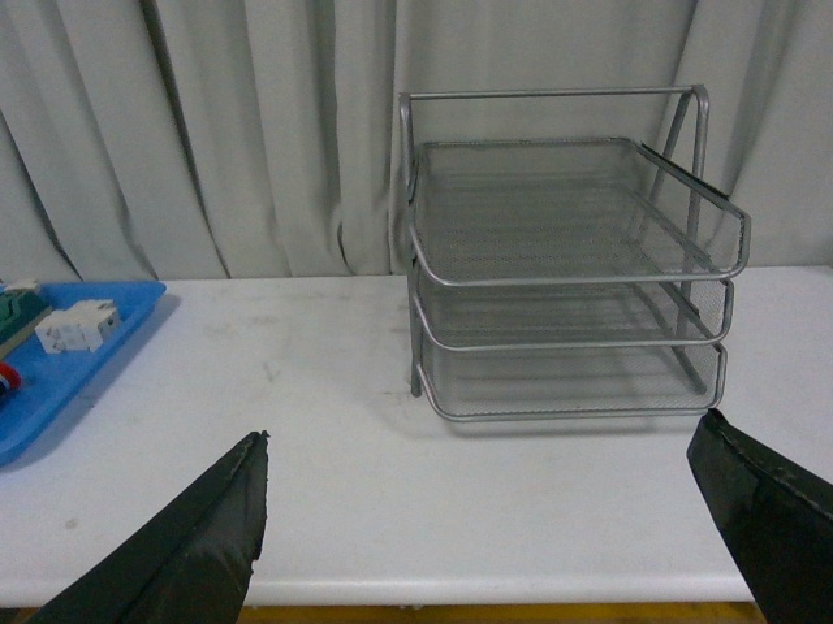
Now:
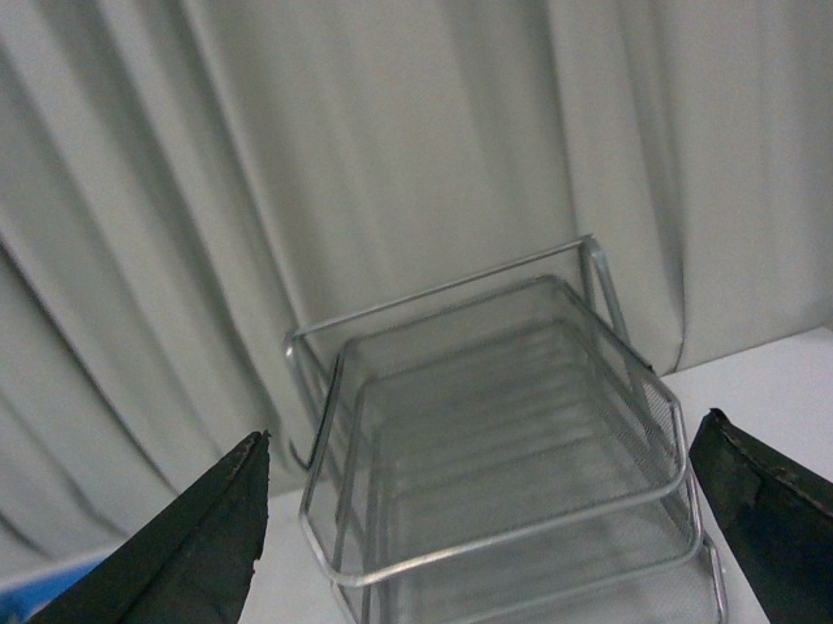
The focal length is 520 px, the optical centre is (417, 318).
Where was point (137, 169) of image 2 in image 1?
out of view
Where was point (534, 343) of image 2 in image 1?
[586, 198]
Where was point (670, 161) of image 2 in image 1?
[775, 57]
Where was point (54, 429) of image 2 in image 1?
[124, 143]
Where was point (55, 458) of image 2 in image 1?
[116, 174]
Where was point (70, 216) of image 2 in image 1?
out of view
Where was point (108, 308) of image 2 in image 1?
[214, 32]
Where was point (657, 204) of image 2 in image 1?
[745, 98]
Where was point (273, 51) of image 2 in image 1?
out of view
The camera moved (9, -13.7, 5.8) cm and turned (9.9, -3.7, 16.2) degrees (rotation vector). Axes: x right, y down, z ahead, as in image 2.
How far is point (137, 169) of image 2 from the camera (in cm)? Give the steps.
Match in image 1: out of view, so can't triangulate
Estimated depth ≈ 51.0 cm
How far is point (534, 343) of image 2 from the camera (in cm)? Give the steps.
Match in image 1: (586, 198)
Lens distortion: small
Corrected for the turn = (586, 198) rotated by (-9.9, 3.7, -16.2) degrees = (590, 241)
Parallax in y = 241 - 343 = -102 px
Pixels from centre = 241 - 318 = -77 px
Depth = (focal length * move down - pixels from centre * move ahead) / parallax = (520 * (-13.7) - (-77) * 5.8) / (-102) = (-7124 - (-446.6)) / (-102) = -6677.4 / (-102) = 65.5 cm
